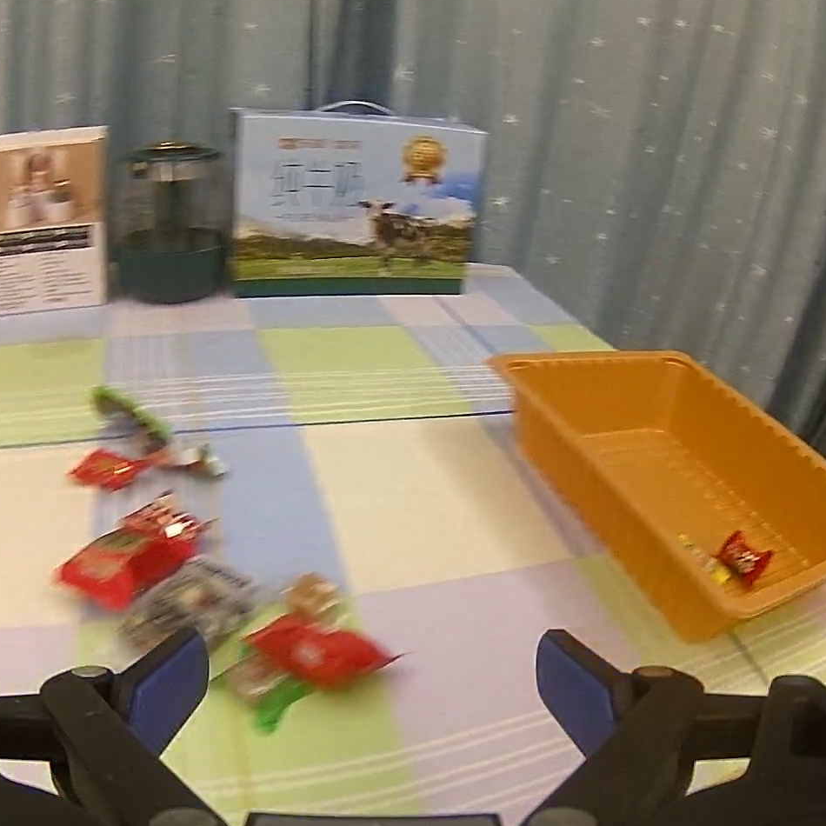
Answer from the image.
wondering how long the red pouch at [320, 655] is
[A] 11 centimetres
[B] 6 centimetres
[B] 6 centimetres
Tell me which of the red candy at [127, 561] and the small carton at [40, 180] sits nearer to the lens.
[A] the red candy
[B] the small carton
[A] the red candy
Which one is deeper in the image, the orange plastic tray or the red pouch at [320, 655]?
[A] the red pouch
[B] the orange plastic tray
[B] the orange plastic tray
